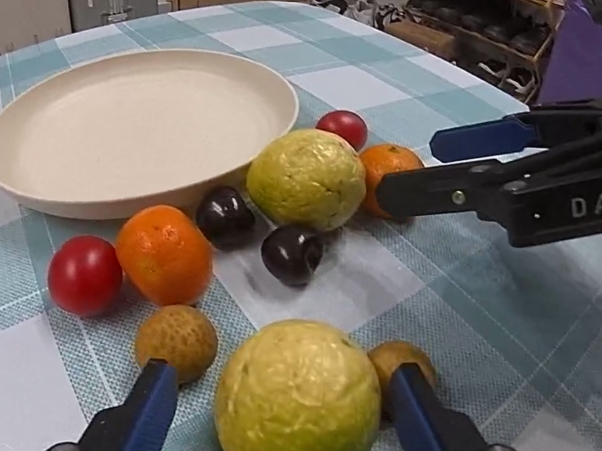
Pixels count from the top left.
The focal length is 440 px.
To guard the yellow-green round fruit at (x=307, y=179) against a sideways collision with the orange at (x=164, y=256), on which side of the yellow-green round fruit at (x=307, y=179) should a bumper go, left or right?
Answer: left
A mislabeled point sits on the large yellow-green fruit at (x=295, y=394) although it was supposed to mark the orange at (x=164, y=256). Is the mistake an offset to the right or left?
Answer: right
Would a stick that only spans the distance from the camera to the yellow-green round fruit at (x=307, y=179) be long enough to touch the large yellow-green fruit at (x=295, y=394) from the camera?
Answer: yes
